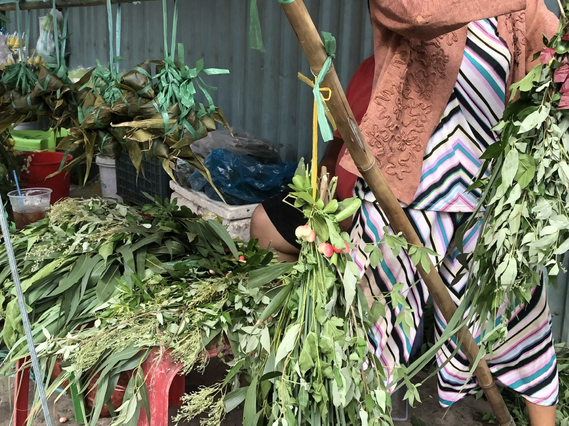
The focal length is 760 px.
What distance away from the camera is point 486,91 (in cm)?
192

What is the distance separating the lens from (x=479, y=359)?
1665mm

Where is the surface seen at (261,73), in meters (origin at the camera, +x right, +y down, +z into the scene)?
(-0.12, -0.71, 3.83)

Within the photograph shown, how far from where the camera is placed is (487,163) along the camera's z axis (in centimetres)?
175

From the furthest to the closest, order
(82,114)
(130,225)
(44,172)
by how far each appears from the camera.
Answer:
1. (44,172)
2. (130,225)
3. (82,114)

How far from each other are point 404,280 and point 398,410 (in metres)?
0.86

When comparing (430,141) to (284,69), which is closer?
(430,141)

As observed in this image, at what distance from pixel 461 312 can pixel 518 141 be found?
387mm

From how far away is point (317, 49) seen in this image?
1.33 m

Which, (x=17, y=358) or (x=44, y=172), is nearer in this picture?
(x=17, y=358)

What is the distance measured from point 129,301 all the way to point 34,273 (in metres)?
0.35

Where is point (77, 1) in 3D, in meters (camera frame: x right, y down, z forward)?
(-0.52, -0.54, 1.86)

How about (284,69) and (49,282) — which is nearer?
(49,282)

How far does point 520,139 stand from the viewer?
1644mm

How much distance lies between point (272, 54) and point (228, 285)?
217cm

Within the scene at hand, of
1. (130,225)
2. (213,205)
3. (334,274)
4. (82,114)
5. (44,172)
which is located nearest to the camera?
(334,274)

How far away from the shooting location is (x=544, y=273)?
2.00 metres

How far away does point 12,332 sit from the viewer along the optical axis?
6.22ft

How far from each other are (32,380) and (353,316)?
4.67ft

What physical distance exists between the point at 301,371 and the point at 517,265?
0.52m

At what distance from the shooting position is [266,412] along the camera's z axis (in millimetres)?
1547

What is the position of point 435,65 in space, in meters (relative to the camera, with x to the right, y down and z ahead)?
(0.36, -0.35, 1.81)

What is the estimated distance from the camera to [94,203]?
231 cm
